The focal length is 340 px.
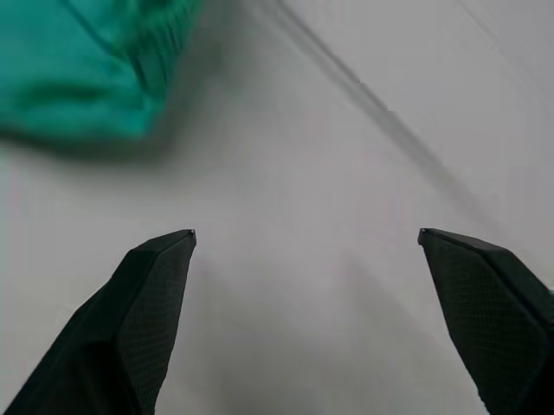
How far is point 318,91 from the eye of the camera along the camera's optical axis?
19.8 centimetres

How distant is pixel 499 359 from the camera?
6.7 cm

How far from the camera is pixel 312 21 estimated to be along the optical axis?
21.0 centimetres

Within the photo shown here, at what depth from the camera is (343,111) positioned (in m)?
0.20

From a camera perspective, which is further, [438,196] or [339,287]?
[438,196]

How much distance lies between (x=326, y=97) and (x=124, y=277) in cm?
16.6

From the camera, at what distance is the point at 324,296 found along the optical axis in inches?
5.63

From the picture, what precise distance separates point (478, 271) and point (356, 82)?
16.6 cm

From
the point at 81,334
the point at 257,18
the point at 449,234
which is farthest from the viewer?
the point at 257,18

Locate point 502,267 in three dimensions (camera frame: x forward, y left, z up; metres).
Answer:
(0.069, -0.047, -0.013)

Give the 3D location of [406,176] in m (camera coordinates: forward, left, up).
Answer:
(0.202, -0.080, 0.018)

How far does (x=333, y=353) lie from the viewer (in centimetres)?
12.8

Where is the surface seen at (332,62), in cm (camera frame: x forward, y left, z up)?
(20.9, -3.7, 8.9)

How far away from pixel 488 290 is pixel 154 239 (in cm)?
8.0

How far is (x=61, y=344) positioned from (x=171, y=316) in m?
0.03

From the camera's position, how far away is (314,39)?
0.680 feet

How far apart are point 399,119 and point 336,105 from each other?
0.151 feet

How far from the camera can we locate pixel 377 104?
0.21 m

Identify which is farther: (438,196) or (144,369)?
(438,196)

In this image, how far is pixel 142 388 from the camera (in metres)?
0.07

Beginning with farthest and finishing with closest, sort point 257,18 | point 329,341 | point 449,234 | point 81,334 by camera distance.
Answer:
point 257,18 > point 329,341 > point 449,234 > point 81,334

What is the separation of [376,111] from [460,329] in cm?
15.8

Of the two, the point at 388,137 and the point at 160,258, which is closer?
the point at 160,258
